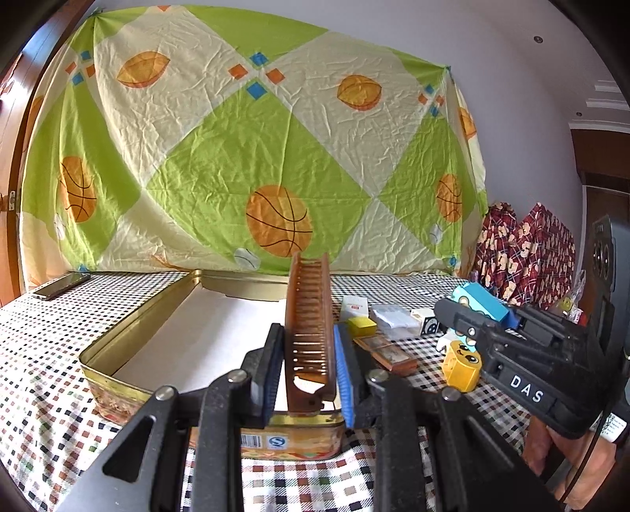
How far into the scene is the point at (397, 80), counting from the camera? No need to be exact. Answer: Approximately 53 centimetres
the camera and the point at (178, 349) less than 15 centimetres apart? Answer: No
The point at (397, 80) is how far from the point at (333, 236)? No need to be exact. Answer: Approximately 54 centimetres
